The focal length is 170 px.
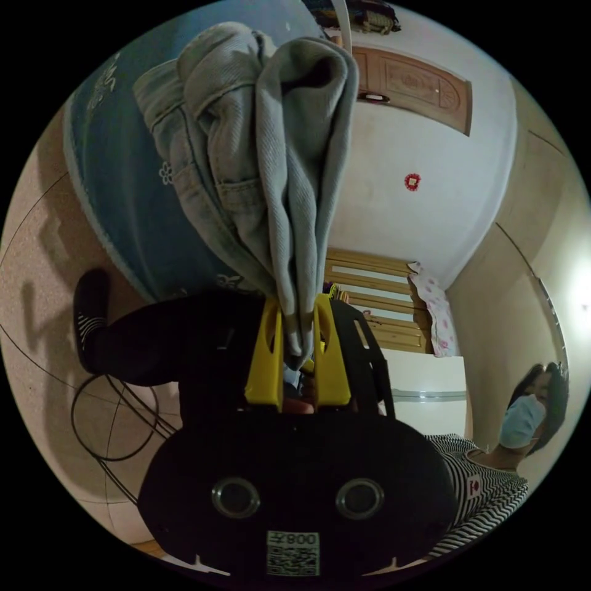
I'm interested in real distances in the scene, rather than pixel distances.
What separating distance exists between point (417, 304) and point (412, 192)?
198.6 centimetres

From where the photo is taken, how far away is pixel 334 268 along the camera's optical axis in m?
3.199

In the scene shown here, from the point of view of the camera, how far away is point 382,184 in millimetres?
2375

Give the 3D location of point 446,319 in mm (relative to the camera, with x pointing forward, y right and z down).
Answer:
(2525, 2732, 324)

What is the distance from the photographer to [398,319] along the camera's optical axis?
255.4 centimetres

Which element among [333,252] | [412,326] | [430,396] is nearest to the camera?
[430,396]

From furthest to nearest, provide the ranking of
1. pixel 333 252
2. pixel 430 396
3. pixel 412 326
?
pixel 333 252 → pixel 412 326 → pixel 430 396

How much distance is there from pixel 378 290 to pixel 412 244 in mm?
1278

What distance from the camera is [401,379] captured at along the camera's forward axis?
1.978 meters

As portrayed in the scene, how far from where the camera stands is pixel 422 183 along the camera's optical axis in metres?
2.077

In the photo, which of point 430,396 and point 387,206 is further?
point 387,206

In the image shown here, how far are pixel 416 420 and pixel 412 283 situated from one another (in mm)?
2407

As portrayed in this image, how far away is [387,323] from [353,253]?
1.608 m

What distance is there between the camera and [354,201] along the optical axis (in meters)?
2.748

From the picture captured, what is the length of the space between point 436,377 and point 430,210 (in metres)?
2.808

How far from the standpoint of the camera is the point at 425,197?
222.8 centimetres

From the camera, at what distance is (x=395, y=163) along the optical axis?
203.2 cm

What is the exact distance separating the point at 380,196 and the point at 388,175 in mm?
409

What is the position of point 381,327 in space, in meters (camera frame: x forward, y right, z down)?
(2.496, 1.271, 0.403)

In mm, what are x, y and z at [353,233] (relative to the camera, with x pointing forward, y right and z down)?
(3176, 1072, -1362)

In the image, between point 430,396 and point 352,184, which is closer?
point 430,396

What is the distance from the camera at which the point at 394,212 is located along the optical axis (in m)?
2.634
